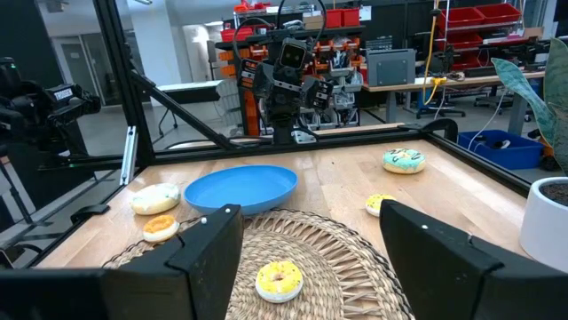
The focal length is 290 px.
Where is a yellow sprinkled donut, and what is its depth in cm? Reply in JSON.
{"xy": [279, 276], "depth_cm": 29.0}
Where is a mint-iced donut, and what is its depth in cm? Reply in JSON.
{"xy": [403, 160], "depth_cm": 55.0}
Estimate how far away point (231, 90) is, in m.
2.601
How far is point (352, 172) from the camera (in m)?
0.585
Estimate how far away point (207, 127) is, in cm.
76.4
